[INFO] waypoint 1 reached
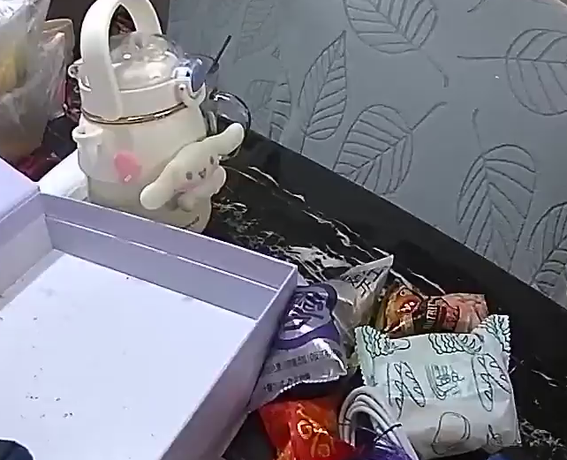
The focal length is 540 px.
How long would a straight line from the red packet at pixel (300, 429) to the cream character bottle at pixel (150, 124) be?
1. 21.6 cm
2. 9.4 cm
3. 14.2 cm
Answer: 1.
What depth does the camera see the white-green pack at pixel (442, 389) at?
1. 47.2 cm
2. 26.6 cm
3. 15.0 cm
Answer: 2.
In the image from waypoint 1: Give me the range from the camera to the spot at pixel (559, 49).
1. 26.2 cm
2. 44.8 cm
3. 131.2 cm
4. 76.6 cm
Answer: 2.
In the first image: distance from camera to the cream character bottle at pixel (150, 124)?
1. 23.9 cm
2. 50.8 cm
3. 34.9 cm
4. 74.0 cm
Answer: 3.
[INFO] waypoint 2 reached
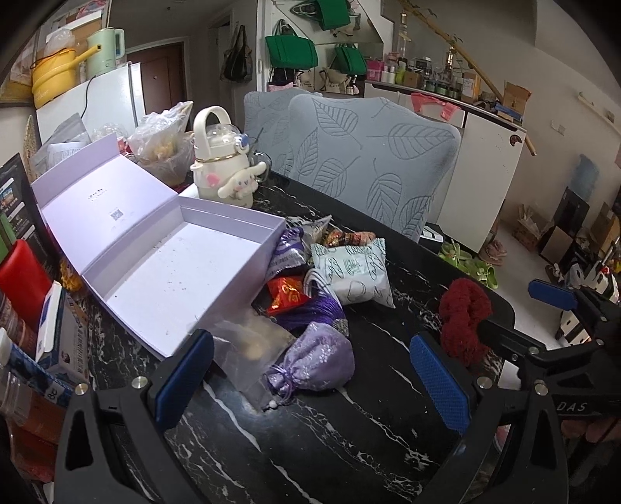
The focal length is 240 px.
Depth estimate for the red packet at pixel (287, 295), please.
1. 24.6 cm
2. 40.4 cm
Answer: 1.
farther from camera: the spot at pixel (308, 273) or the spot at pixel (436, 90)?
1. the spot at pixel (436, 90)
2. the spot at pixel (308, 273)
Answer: 1.
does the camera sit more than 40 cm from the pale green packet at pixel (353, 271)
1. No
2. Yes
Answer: 1.
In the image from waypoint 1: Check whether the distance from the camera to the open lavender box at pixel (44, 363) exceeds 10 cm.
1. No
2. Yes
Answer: 2.
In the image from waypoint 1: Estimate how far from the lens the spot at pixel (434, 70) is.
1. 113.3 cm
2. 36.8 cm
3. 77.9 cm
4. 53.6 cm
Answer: 4.
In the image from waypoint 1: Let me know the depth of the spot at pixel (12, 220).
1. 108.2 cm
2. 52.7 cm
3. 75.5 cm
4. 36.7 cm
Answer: 4.
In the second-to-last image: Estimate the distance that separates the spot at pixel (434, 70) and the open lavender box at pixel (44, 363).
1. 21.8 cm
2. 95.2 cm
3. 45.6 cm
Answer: 3.
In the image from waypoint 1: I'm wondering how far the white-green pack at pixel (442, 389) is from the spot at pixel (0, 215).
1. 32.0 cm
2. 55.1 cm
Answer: 1.
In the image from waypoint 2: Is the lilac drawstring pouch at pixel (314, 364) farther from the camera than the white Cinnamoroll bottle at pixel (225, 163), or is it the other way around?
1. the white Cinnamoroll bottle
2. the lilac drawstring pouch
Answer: 1.
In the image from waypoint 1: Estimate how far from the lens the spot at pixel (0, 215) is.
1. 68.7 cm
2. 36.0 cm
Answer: 2.
